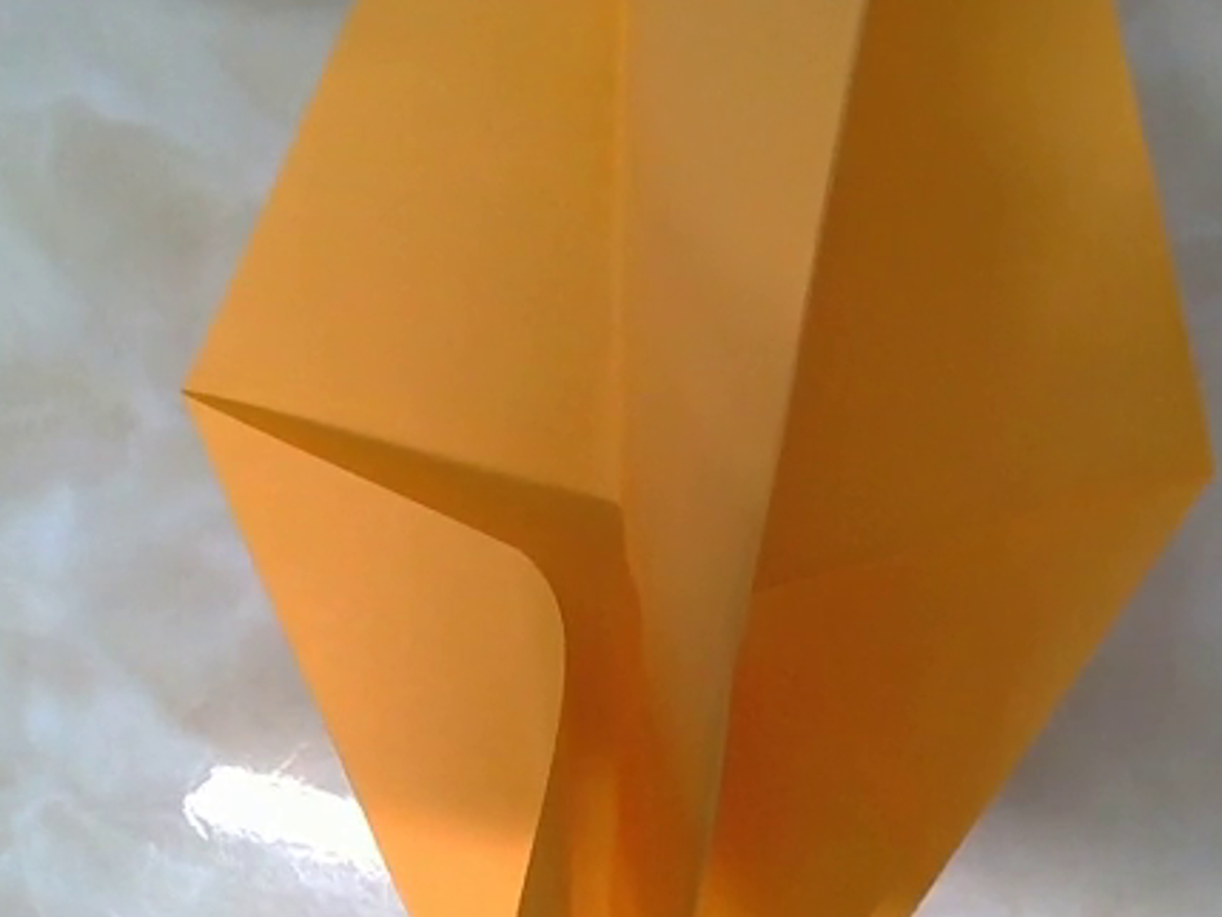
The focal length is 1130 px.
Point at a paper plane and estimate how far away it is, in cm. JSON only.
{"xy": [716, 485], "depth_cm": 11.4}
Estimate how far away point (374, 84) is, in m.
0.122
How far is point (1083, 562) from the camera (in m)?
0.117
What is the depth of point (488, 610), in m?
0.124
